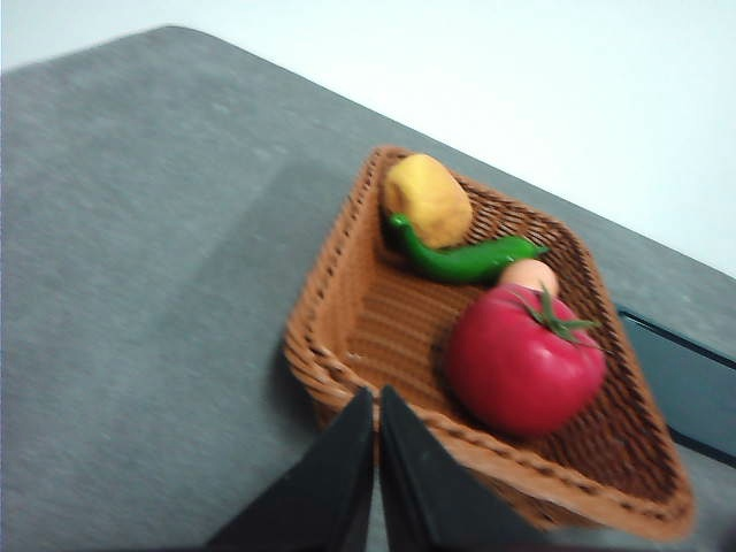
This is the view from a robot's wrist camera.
To line up with the tomato, the gripper must shift right.
To grasp the green pepper, the jaws have to slide right.
To center on the yellow-brown oblong fruit, the arm must translate right.
